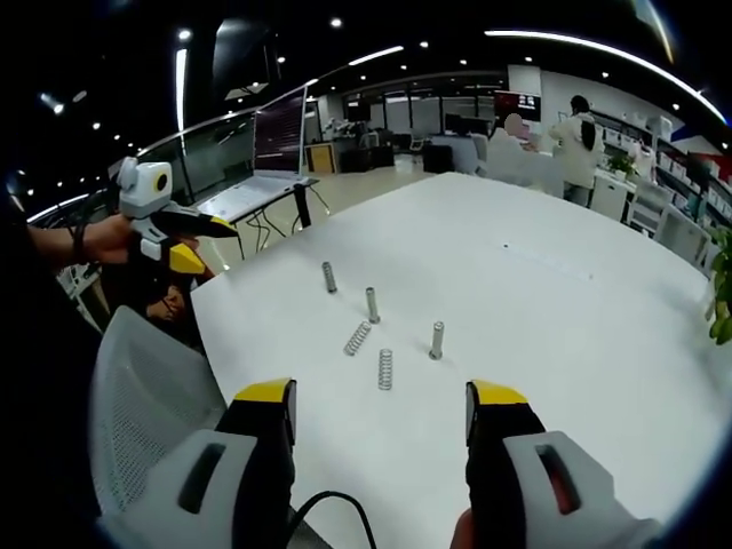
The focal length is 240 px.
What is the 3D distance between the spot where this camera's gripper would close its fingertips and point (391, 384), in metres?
0.155

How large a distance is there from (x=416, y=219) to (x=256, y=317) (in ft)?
1.546

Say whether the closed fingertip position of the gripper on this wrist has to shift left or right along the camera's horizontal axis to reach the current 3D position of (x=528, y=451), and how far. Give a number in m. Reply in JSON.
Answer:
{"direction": "right", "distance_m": 0.039}

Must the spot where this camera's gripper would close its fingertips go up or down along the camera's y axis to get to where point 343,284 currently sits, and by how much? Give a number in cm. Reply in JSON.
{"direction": "up", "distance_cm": 5.3}

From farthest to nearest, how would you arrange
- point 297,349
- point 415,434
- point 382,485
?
point 297,349 → point 415,434 → point 382,485

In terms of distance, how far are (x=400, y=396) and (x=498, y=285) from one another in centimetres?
26.0

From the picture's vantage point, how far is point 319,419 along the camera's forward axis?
0.236 metres

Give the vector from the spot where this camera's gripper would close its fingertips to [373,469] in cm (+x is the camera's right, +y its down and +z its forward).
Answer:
(-0.6, 12.6, 6.0)

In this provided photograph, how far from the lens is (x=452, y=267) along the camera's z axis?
444 millimetres

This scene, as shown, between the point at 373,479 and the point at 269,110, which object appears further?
the point at 269,110

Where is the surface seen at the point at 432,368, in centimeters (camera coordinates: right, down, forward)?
(7.1, 11.0, 27.8)

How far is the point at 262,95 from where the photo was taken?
4175 millimetres

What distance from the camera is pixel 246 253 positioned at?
241.4 cm

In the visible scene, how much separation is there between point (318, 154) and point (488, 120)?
3.915m

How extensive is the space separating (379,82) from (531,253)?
623.5 centimetres

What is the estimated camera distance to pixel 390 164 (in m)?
4.924

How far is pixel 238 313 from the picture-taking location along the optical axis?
0.396m

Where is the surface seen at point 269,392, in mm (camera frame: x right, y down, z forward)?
(-45, 48, 87)

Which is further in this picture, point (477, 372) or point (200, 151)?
point (200, 151)

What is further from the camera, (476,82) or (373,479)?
(476,82)

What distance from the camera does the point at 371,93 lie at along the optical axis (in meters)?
4.672

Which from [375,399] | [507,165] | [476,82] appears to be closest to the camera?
[375,399]

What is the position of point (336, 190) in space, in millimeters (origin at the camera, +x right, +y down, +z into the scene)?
(-642, -1489, 3815)

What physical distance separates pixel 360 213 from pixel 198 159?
19.232 ft

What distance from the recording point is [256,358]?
31.1cm

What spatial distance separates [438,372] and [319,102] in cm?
642.7

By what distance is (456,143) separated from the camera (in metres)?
3.961
